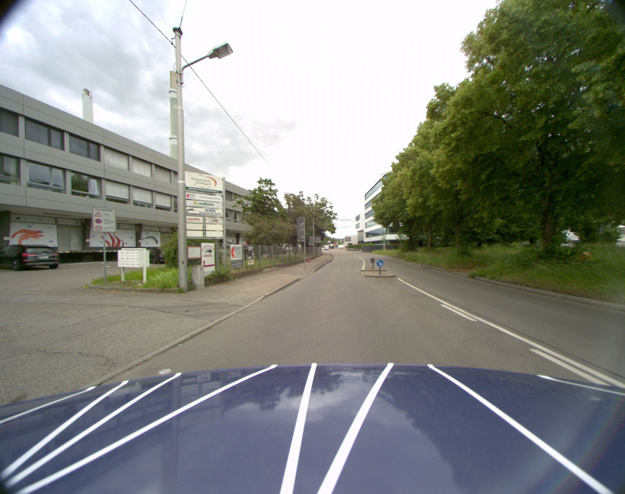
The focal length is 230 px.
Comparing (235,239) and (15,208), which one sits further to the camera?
(235,239)

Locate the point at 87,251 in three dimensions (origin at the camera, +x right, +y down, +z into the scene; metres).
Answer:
(-21.81, 0.40, 22.19)

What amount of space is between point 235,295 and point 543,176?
14.2 m

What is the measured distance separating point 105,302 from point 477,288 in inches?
560

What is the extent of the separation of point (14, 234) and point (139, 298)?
20.7 meters

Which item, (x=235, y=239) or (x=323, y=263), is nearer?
(x=323, y=263)

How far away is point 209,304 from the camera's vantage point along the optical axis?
290 inches

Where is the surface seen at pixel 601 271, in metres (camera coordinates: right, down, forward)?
(9.91, 0.84, 7.62)

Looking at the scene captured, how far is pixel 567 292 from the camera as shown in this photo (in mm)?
7594

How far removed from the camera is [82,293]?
824 centimetres

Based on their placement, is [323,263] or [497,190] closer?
[497,190]

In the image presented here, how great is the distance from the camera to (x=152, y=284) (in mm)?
8170

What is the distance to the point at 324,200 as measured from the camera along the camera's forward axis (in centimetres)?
5500

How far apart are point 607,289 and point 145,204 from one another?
111 feet

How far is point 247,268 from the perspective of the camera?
45.4 ft

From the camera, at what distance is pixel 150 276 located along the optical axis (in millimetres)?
10166

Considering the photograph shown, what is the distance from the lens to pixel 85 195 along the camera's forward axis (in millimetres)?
22081

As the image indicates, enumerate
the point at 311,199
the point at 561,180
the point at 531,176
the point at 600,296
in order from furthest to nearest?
the point at 311,199 → the point at 531,176 → the point at 561,180 → the point at 600,296

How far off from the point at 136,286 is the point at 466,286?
46.7 ft

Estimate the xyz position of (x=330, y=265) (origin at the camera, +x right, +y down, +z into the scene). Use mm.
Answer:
(2113, 2228, 26998)

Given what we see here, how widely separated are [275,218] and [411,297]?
16.9 m

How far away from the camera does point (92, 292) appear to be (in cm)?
825

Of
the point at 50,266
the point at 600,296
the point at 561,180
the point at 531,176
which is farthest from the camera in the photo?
the point at 50,266
